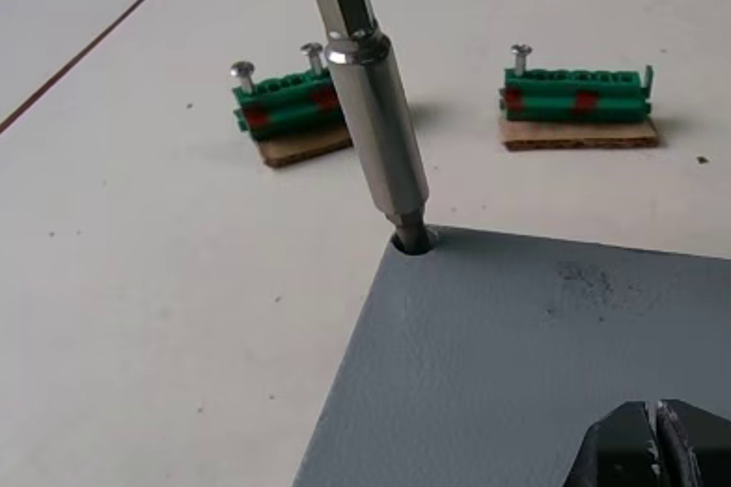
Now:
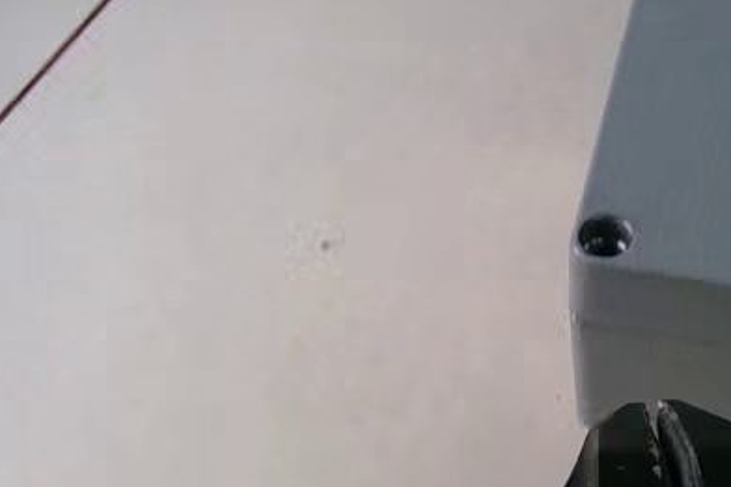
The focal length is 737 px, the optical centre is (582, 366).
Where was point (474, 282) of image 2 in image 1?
out of view
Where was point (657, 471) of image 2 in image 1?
on the gripper
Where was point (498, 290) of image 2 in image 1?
out of view
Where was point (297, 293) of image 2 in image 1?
out of view
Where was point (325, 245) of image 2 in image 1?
out of view
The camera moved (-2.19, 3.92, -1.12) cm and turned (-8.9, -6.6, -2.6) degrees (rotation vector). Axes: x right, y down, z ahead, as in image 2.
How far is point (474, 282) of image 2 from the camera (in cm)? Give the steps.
Match in image 1: out of view, so can't triangulate
Depth: about 16.6 cm
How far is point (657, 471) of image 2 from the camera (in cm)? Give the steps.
Match in image 1: it moves with the camera, so can't triangulate
Depth: about 7.8 cm
